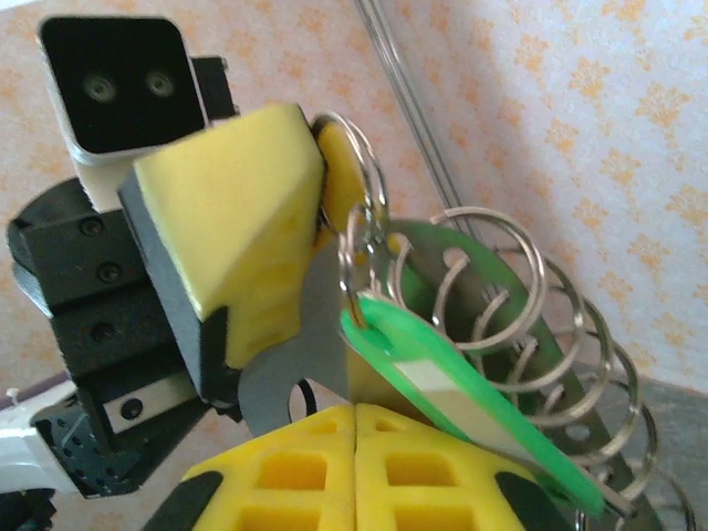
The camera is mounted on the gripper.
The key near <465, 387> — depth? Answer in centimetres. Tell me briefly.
The key near <465, 387> is at a depth of 6.6 cm.
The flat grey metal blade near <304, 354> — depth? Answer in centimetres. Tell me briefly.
The flat grey metal blade near <304, 354> is at a depth of 10.2 cm.
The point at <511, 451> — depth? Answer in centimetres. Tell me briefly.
The point at <511, 451> is at a depth of 6.7 cm.
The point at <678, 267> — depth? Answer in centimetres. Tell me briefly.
The point at <678, 267> is at a depth of 55.6 cm.
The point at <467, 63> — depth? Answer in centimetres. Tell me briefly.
The point at <467, 63> is at a depth of 69.9 cm.
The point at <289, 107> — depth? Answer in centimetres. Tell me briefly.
The point at <289, 107> is at a depth of 7.4 cm.
